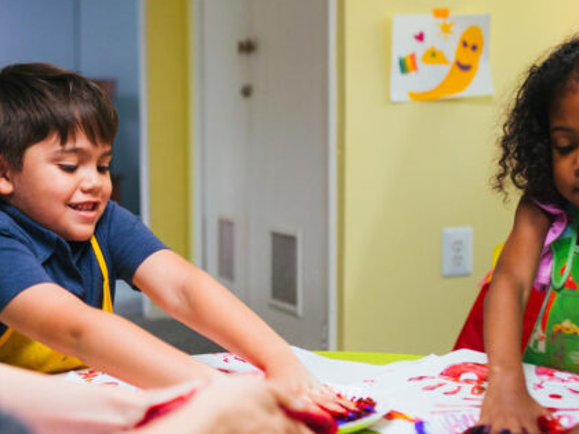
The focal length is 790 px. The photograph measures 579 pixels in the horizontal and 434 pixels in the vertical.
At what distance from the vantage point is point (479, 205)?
5.81 ft

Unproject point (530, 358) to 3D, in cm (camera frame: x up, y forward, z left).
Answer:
(-16, 85, -26)

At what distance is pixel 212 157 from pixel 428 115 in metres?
1.34

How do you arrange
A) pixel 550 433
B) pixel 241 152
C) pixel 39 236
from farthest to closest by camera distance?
pixel 241 152 > pixel 39 236 > pixel 550 433

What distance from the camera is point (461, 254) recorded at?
1.77 m

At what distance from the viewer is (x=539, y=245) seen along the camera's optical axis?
83cm

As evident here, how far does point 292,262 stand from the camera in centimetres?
225

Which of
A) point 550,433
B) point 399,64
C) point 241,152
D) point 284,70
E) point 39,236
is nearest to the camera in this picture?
point 550,433

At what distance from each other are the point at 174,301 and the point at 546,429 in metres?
0.43

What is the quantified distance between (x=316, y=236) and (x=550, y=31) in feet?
2.50

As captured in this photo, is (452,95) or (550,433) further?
(452,95)

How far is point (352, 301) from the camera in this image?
5.68 feet

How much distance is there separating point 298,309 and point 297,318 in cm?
3

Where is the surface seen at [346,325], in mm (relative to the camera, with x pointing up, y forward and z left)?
(-240, 1736, -126)

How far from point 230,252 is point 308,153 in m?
0.83

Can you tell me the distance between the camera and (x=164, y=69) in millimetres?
2979

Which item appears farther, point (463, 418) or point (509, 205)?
point (509, 205)

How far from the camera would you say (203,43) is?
9.52 ft

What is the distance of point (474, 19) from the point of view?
1.70 metres

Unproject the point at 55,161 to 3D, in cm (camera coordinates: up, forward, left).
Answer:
(6, 82, 24)

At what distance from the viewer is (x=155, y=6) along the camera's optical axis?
293 centimetres

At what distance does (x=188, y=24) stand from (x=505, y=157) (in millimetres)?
2291

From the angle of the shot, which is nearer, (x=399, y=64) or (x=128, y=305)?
(x=399, y=64)
